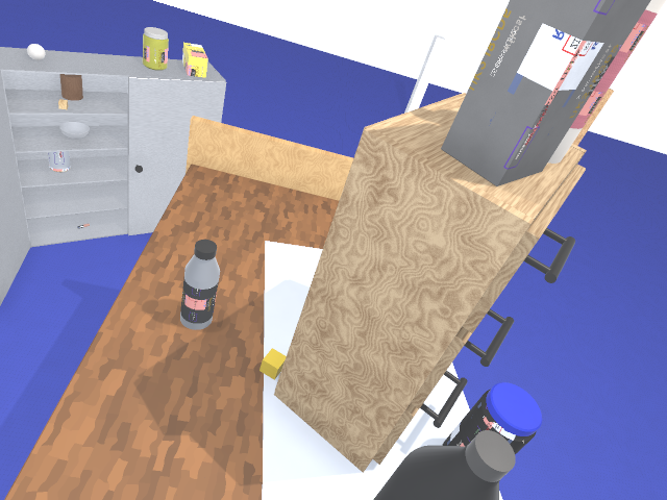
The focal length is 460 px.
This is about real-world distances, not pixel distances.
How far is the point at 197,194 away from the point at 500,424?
0.736m

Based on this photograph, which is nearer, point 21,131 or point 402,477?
point 402,477

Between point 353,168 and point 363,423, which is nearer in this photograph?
point 353,168

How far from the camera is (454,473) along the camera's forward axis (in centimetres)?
33.3

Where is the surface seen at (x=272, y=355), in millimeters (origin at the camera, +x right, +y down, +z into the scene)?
(-91, 158, 681)

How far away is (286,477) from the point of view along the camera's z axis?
0.577 m

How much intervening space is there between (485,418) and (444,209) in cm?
31.6

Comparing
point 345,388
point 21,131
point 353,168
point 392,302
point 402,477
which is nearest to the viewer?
point 402,477

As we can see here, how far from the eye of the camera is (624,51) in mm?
411

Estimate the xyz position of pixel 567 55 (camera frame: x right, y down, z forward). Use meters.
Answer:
(0.168, -0.140, 0.328)

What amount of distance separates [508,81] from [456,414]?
539 mm

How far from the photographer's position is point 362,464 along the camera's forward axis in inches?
23.74

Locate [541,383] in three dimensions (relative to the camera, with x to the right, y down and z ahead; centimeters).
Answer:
(85.3, 54.9, 187.3)

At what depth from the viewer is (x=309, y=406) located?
623 mm

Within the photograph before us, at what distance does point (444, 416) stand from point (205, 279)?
14.98 inches

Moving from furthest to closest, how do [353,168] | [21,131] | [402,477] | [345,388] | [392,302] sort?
[21,131]
[345,388]
[392,302]
[353,168]
[402,477]

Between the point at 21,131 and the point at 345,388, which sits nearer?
the point at 345,388

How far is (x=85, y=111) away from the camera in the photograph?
149.2 centimetres

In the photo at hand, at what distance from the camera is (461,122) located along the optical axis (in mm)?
402

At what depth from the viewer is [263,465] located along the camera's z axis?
1.906 feet

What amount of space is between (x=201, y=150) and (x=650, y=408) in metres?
2.082

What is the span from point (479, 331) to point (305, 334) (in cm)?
162.1

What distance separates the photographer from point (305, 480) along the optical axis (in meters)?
0.581
